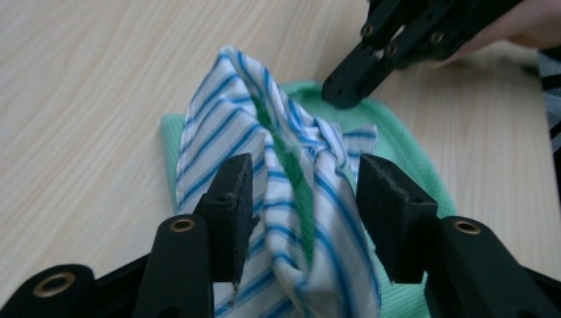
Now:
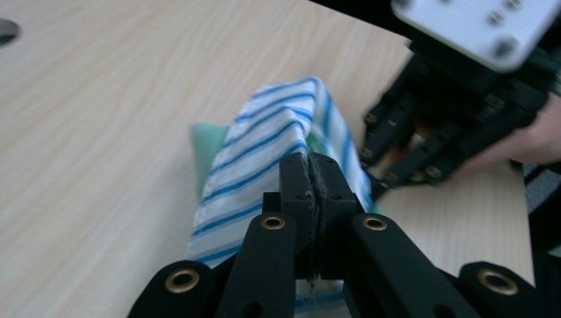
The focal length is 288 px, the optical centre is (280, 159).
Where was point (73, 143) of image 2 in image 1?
[13, 113]
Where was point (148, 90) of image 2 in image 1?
[103, 48]
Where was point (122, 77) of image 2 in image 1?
[70, 35]
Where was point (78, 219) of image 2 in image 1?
[22, 199]
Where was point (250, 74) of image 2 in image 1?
[223, 23]
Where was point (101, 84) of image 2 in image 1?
[45, 44]
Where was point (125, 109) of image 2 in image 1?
[75, 70]
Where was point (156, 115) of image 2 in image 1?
[113, 75]
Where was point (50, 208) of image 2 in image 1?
out of view
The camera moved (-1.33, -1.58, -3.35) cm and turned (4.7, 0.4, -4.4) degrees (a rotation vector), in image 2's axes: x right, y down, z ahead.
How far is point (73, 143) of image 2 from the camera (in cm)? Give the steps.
Match in image 1: (13, 113)
Lens distortion: small
Corrected for the turn = (13, 113) rotated by (-4.7, -0.4, 4.4) degrees = (16, 117)
Disparity in x = 16 - 73 = -57 px
Pixels from centre = 16 - 280 = -264 px
Depth = (focal length * move right - pixels from centre * move ahead) / disparity = (288 * (-1.33) - (-264) * (-3.35)) / (-57) = (-383.04 - 884.4) / (-57) = -1267.44 / (-57) = 22.2 cm
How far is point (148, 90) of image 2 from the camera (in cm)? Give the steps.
Match in image 1: (103, 48)
Lens distortion: small
Corrected for the turn = (103, 48) rotated by (-4.7, -0.4, 4.4) degrees = (113, 61)
Disparity in x = 113 - 148 = -35 px
Pixels from centre = 113 - 280 = -167 px
Depth = (focal length * move right - pixels from centre * move ahead) / disparity = (288 * (-1.33) - (-167) * (-3.35)) / (-35) = (-383.04 - 559.45) / (-35) = -942.49 / (-35) = 26.9 cm
